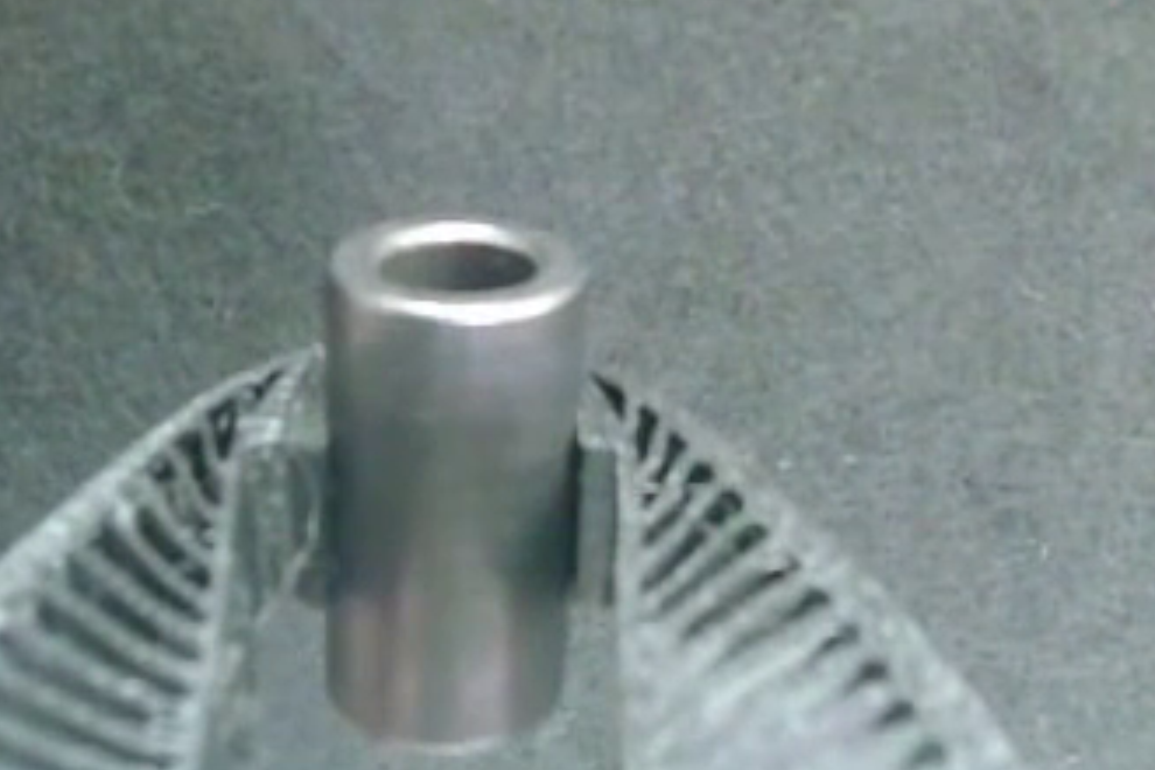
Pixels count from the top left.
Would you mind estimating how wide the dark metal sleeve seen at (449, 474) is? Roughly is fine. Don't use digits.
Eighteen millimetres
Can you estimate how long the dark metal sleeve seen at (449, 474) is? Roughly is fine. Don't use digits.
Forty millimetres
